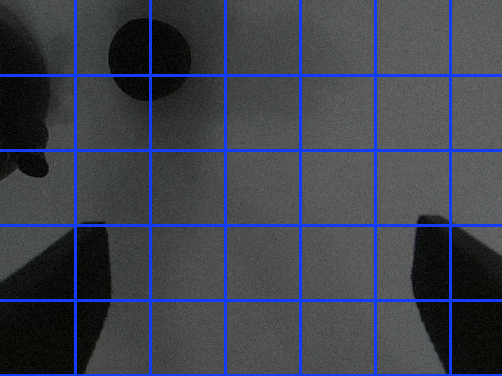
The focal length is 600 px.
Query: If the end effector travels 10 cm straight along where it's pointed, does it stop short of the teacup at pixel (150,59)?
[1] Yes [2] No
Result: [1]
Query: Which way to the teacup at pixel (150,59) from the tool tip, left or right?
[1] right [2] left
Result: [2]
